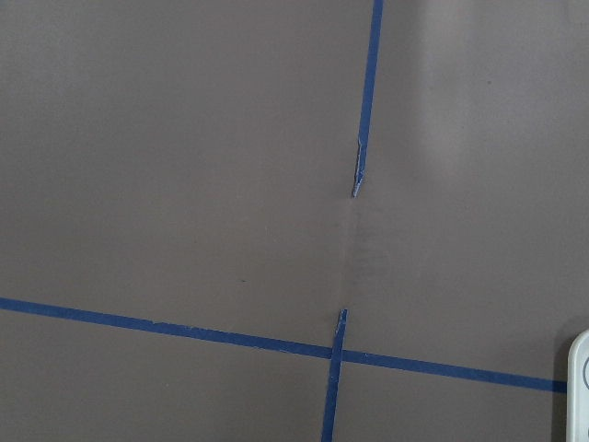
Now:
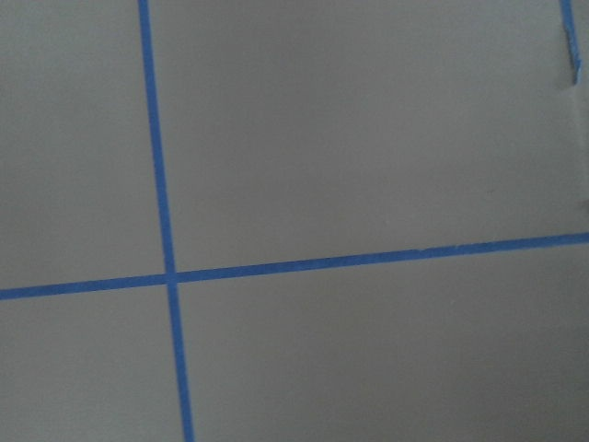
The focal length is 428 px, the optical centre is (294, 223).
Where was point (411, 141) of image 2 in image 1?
[180, 211]
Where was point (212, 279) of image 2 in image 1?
out of view
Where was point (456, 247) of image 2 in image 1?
[190, 328]
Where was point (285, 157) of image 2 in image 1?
[55, 196]
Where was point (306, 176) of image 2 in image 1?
[67, 219]
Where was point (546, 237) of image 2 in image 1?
[282, 341]
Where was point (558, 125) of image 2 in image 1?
[324, 232]
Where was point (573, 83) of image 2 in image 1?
[351, 195]
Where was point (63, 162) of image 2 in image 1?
out of view
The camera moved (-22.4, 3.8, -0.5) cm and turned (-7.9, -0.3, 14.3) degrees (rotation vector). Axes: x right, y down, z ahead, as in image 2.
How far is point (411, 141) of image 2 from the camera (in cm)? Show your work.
Same point in image 1: (180, 211)
Lens distortion: small
Without the rotation = (180, 211) rotated by (7.9, 0.3, -14.3) degrees = (175, 181)
Disparity in x = 175 - 411 = -236 px
Pixels from centre = 175 - 294 = -119 px
Depth = (focal length * move right - pixels from centre * move ahead) / disparity = (428 * (-22.4) - (-119) * (-0.5)) / (-236) = (-9587.2 - 59.5) / (-236) = -9646.7 / (-236) = 40.9 cm
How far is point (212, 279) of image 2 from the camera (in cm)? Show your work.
Same point in image 1: out of view, so can't triangulate
Depth ≈ 40.6 cm
